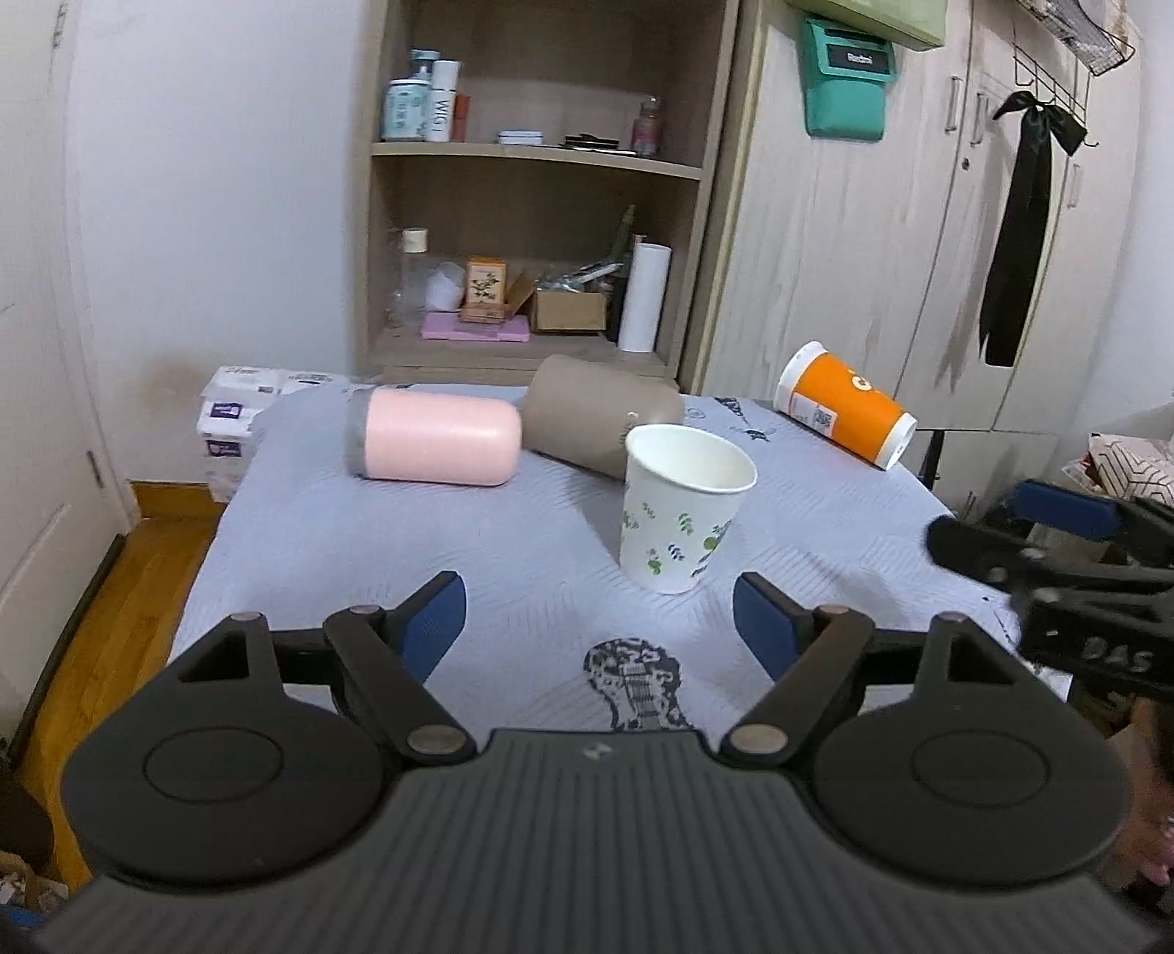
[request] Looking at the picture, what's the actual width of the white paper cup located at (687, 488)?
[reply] 6.0cm.
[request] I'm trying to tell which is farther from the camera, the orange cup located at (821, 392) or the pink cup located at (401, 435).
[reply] The orange cup.
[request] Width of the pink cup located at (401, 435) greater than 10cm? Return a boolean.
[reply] False
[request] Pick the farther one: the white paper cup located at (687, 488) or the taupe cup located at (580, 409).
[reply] The taupe cup.
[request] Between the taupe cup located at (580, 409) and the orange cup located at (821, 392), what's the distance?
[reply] 25.7cm.
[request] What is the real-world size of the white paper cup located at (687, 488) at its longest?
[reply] 9.5cm.
